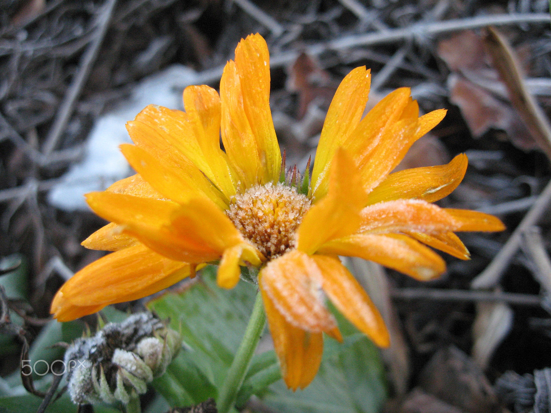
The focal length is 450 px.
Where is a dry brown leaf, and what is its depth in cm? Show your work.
Position in the image: (475, 94)
Endpoints: (450, 38), (524, 149)
Apparent span = sqrt((524 - 450)^2 + (149 - 38)^2) = 133 px
Actual span ≈ 3.0 cm
Distance = focal length * actual span / apparent span = 450 * 3.0 / 133 = 10.2 cm
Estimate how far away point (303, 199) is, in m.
0.065
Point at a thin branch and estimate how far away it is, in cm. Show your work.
Position in the image: (464, 296)
Endpoints: (391, 292), (541, 300)
Apparent span = sqrt((541 - 391)^2 + (300 - 292)^2) = 150 px
Actual span ≈ 3.0 cm
Distance = focal length * actual span / apparent span = 450 * 3.0 / 150 = 9.0 cm
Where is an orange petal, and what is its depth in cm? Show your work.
Position in the image: (258, 101)
Endpoints: (248, 35), (271, 181)
Apparent span = sqrt((271 - 248)^2 + (181 - 35)^2) = 148 px
Actual span ≈ 2.0 cm
Distance = focal length * actual span / apparent span = 450 * 2.0 / 148 = 6.1 cm
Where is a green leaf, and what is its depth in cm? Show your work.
Position in the image: (203, 336)
Endpoints: (182, 406), (215, 268)
Apparent span = sqrt((215 - 182)^2 + (406 - 268)^2) = 142 px
Actual span ≈ 2.4 cm
Distance = focal length * actual span / apparent span = 450 * 2.4 / 142 = 7.6 cm
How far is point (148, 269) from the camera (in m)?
0.051
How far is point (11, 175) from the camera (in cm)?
12.3
